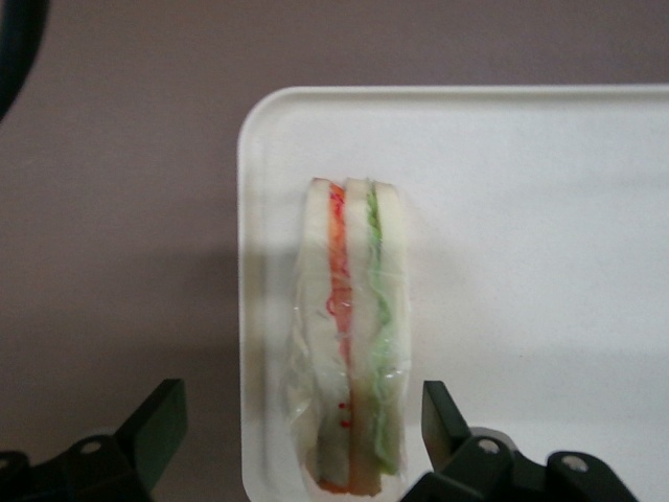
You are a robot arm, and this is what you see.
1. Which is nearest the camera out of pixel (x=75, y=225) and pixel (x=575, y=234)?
pixel (x=575, y=234)
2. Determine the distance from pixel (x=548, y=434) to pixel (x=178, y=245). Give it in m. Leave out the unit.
0.247
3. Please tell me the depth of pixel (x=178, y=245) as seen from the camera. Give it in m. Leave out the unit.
0.250
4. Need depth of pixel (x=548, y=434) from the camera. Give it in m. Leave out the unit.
0.233
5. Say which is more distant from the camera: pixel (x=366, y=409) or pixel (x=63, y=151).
pixel (x=63, y=151)
